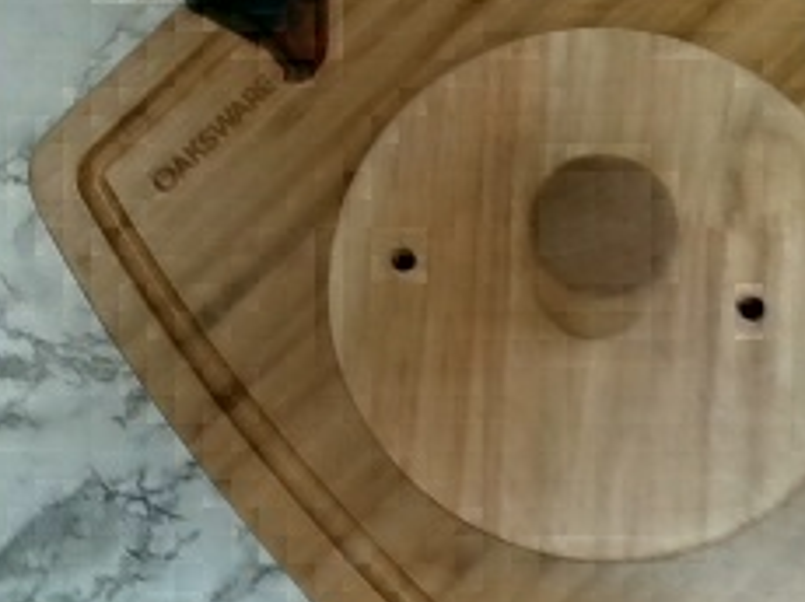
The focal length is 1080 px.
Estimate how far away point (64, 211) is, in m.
0.34
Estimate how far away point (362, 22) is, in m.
0.34
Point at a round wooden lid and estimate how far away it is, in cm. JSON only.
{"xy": [607, 257], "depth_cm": 21.9}
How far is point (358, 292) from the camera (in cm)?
29.5
